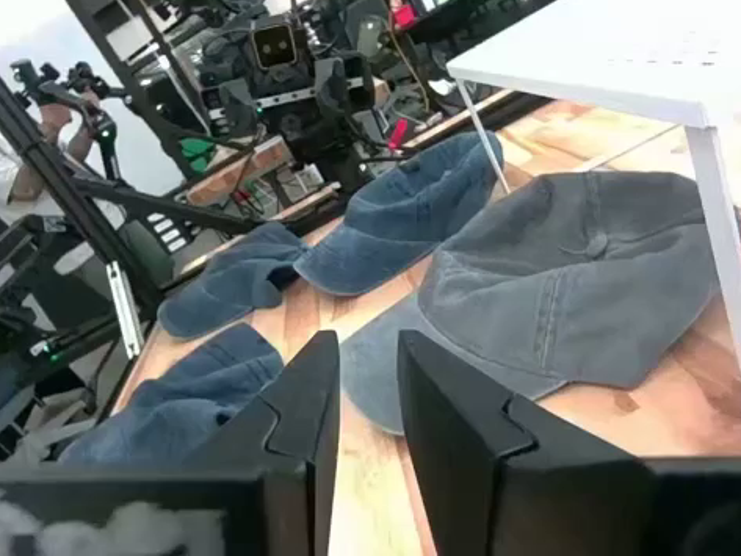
If we only count the gripper's forward direction, how far is the blue denim cap near [420, 201] from the fingertips in cm? Just the number.
Answer: 40.1
Is the fingertip distance to the grey hat near [571, 282] shorter than 11 centimetres?
Answer: No.
How much do the fingers need to go left or right to get in line with the blue denim cap near [420, 201] in cm?
Answer: 8.0 to the right
